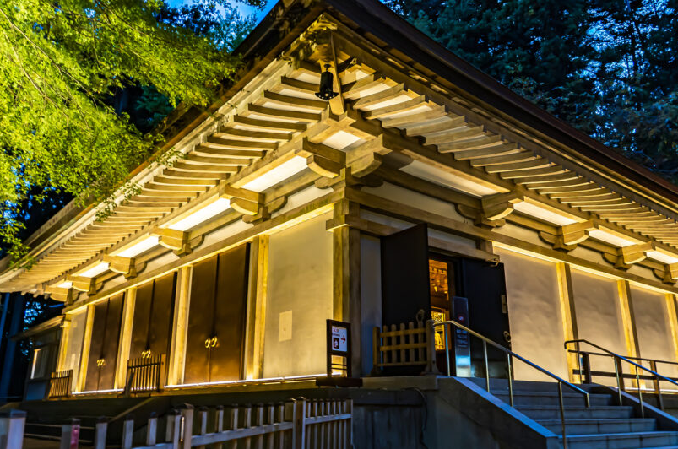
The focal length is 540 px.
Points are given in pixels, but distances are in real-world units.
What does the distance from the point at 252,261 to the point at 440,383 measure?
4.28 m

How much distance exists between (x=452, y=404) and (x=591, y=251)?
285 inches

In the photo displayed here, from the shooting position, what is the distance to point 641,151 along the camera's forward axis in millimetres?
22330

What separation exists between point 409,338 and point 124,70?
504 cm

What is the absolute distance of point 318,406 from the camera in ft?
16.1

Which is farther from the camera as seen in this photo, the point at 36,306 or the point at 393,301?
the point at 36,306

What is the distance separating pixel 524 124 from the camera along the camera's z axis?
7.09 metres

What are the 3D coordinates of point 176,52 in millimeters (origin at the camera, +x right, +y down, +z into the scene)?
(-1877, -1982, 6157)

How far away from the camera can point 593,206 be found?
9.73m

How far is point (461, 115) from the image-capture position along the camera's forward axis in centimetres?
633

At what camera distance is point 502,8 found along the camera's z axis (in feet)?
81.7

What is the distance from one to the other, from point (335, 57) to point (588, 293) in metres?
8.82

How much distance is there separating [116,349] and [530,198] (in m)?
10.3

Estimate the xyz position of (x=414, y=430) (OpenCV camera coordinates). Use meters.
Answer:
(0.89, 2.42, 6.38)

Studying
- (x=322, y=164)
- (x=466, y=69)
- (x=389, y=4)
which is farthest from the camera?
(x=389, y=4)

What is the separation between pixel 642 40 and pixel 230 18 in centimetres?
2036

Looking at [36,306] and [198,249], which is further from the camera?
[36,306]

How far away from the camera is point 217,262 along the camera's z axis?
10248 millimetres

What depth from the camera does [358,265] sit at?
757 cm

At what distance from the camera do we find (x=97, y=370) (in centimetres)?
1403

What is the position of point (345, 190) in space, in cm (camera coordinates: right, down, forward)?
(10, -49, 760)

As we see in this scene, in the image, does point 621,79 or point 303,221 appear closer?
point 303,221

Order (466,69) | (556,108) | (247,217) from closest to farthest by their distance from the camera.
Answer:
(466,69), (247,217), (556,108)
